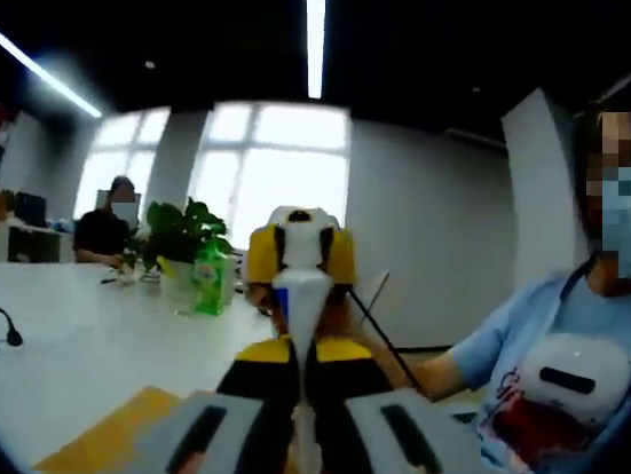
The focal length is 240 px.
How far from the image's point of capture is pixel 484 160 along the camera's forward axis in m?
2.48

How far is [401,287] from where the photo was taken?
239.4 centimetres

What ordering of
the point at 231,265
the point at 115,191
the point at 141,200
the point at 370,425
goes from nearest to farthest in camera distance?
the point at 370,425, the point at 231,265, the point at 115,191, the point at 141,200

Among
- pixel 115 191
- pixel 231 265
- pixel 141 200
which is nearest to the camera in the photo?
pixel 231 265

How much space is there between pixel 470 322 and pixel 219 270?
115.04 inches

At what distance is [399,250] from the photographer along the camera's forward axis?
2422 mm

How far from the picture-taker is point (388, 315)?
7.793 feet

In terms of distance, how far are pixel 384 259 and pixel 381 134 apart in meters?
1.42

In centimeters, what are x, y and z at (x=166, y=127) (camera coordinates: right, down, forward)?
(-194.9, -143.3, 245.9)

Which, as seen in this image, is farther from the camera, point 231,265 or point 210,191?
point 210,191

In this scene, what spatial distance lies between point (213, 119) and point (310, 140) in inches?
50.06

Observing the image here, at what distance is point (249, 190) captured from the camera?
8.058ft

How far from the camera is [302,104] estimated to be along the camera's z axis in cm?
254.1

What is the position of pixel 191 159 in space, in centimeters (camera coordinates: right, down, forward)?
(-144.0, -89.9, 242.2)

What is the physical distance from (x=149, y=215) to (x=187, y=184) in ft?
6.37

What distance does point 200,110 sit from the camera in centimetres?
247.6

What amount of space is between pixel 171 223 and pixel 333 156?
81.87 inches

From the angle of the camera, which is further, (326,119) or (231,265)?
(326,119)

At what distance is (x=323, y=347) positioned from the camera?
95 mm

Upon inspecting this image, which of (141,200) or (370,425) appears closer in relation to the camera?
(370,425)

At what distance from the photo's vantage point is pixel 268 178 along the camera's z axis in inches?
97.24

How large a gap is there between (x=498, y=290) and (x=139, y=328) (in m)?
3.42

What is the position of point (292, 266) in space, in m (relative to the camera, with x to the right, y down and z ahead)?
(-0.010, 0.012, 0.101)
